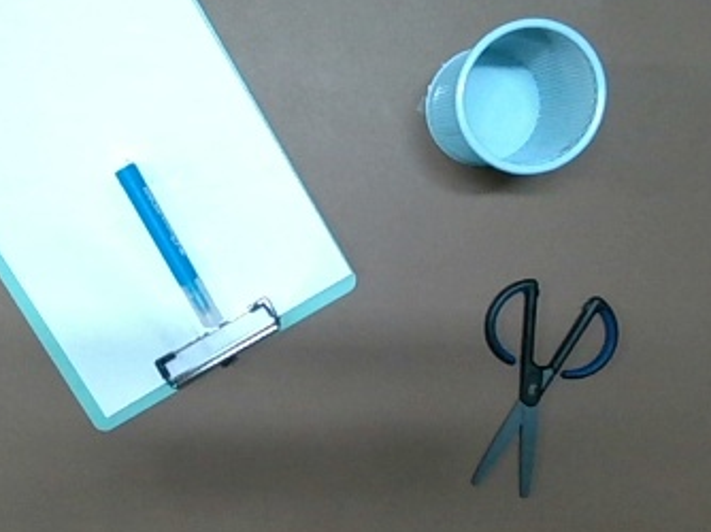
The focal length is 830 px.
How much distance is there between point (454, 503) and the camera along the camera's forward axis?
628mm

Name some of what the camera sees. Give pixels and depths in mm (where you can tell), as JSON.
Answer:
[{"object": "mesh cup", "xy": [520, 96]}, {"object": "marker", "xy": [167, 243], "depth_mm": 568}, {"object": "clipboard", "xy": [107, 156], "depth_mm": 572}]

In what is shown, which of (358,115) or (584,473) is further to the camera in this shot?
(584,473)

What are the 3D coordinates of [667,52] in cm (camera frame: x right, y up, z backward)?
(21.7, 15.0, -61.4)

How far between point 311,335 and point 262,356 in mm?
39

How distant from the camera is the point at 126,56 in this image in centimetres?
56.8

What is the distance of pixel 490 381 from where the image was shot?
2.041ft

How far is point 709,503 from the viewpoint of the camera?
0.651 metres

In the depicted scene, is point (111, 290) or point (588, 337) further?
point (588, 337)

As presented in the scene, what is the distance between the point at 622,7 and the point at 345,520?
0.420 metres

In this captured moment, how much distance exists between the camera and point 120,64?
568mm

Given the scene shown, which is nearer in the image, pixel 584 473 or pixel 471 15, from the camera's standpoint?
pixel 471 15

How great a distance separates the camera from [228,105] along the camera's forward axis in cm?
58.0

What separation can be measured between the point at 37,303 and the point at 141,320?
0.252 feet

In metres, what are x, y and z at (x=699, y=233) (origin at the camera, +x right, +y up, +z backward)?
(0.247, 0.023, -0.630)

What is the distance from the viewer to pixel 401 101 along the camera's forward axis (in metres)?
0.596

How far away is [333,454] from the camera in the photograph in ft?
2.013

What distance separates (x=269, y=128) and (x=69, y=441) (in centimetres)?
27.3
